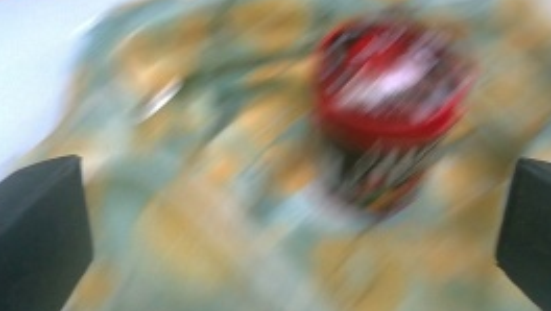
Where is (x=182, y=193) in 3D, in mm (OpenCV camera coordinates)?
(-36, 15, 174)

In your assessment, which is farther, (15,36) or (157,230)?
(15,36)

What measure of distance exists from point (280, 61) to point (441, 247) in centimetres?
14.2

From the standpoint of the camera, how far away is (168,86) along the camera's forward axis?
0.23 metres

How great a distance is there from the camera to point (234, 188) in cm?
22.0

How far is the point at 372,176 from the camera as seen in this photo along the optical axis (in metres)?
0.20

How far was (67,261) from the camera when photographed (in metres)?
0.08

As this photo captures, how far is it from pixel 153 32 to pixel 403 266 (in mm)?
166

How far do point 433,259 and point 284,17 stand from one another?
0.506 ft

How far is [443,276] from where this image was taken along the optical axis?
0.19 m

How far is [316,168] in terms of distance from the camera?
0.783ft

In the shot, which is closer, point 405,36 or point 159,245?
point 159,245

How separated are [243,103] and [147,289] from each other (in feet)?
0.43

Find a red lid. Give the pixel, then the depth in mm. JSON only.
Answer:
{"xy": [389, 97], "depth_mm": 189}

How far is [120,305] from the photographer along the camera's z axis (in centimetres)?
16.4

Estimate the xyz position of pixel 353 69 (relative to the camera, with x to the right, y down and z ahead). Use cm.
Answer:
(3.3, -3.6, 19.6)

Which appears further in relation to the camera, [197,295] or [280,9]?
[280,9]

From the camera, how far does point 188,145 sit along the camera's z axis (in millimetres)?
226
